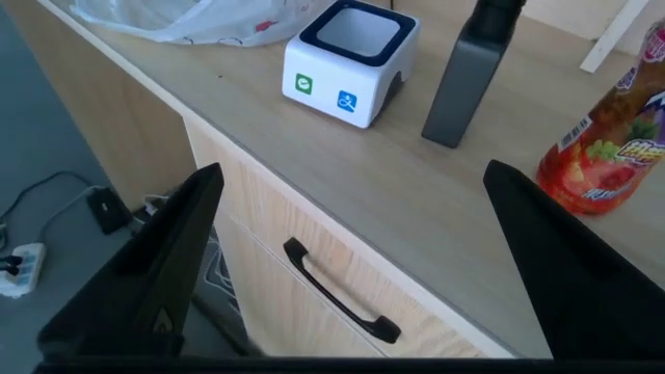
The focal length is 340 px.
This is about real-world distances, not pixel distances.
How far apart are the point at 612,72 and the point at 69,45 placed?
4.102ft

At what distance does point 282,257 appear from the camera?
0.40 metres

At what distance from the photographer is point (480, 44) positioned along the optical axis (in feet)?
0.80

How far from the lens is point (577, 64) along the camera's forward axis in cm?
44.0

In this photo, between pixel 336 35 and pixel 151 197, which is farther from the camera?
pixel 151 197

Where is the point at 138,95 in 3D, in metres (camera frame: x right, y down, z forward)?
(-0.670, -0.320, 1.174)

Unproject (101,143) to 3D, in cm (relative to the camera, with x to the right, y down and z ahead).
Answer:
(-81.8, -15.4, 119.9)

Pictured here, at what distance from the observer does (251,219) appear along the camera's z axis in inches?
15.80

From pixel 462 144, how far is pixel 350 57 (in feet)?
0.45

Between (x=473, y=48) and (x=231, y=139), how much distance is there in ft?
0.72

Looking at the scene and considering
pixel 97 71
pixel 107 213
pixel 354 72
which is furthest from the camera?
pixel 107 213

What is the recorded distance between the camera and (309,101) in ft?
1.10

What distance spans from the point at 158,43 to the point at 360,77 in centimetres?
28.8

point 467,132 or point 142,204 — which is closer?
point 467,132

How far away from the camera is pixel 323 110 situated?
334 mm

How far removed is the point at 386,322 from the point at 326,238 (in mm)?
92

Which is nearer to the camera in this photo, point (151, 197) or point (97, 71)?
point (97, 71)

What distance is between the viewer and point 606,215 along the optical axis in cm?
29.5

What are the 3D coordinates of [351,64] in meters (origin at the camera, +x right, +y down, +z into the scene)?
(0.017, -0.106, 0.296)

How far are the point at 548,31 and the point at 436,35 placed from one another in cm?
18.4

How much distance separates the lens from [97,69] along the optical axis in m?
1.04

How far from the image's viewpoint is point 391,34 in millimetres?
328

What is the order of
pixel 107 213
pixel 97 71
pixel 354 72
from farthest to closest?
pixel 107 213 → pixel 97 71 → pixel 354 72
